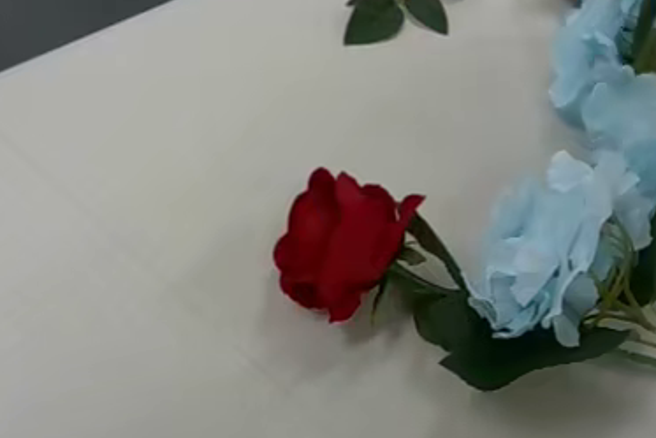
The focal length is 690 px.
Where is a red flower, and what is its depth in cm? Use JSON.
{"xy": [342, 241], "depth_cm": 36.8}
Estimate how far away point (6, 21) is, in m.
1.866
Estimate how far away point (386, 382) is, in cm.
38.4
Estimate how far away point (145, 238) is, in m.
0.428
